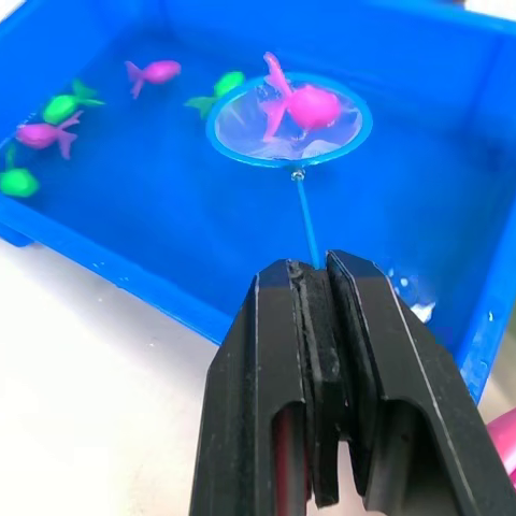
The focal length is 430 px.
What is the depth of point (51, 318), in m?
0.24
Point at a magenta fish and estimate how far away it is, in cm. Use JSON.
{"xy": [33, 134], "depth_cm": 26.2}
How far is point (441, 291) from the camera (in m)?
0.20
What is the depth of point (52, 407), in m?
0.22
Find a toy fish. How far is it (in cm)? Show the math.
Pixel: (61, 106)
Edges: (43, 112), (93, 90)
Span in pixels = sqrt((93 - 43)**2 + (112 - 90)**2) = 55 px
Actual span ~ 3.6 cm
Distance = focal length * actual span / span in pixels = 430 * 3.6 / 55 = 28.1 cm
